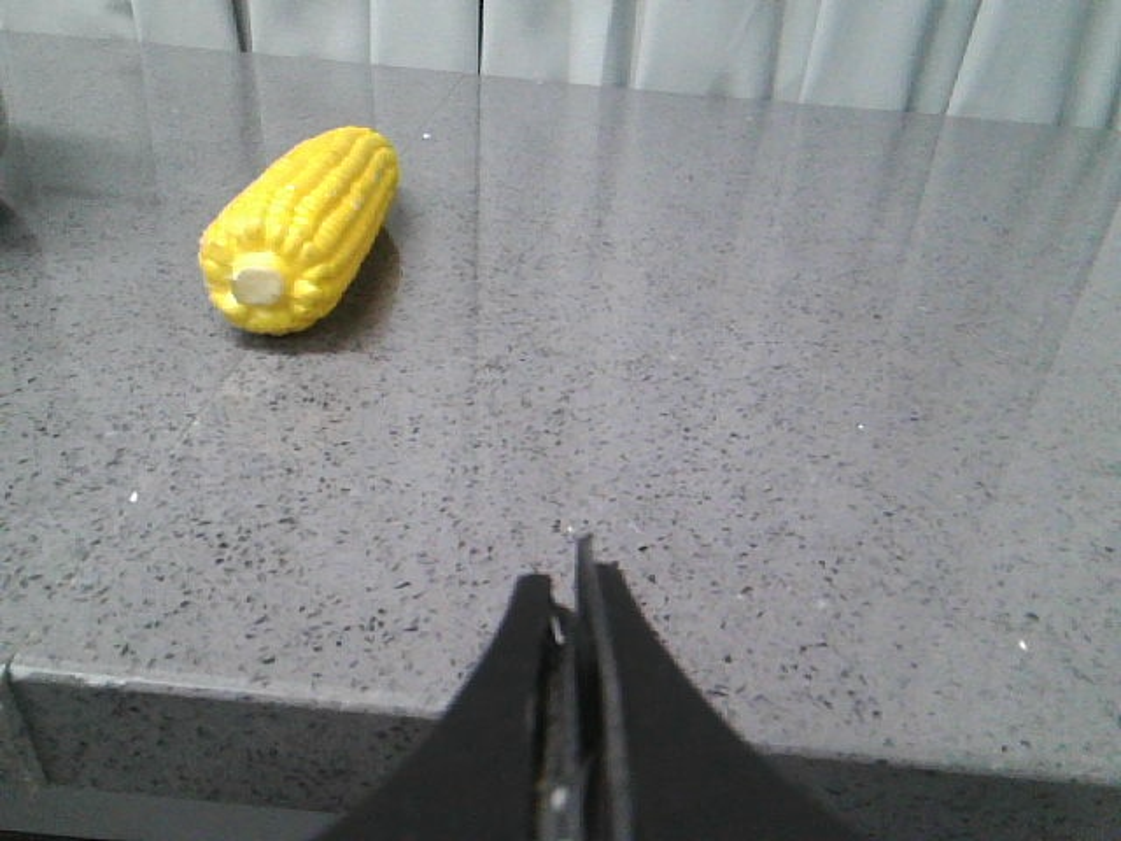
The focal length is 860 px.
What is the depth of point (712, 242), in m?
0.429
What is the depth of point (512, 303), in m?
0.352
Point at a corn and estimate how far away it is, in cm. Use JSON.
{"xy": [286, 246], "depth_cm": 28.3}
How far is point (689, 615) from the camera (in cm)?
21.2
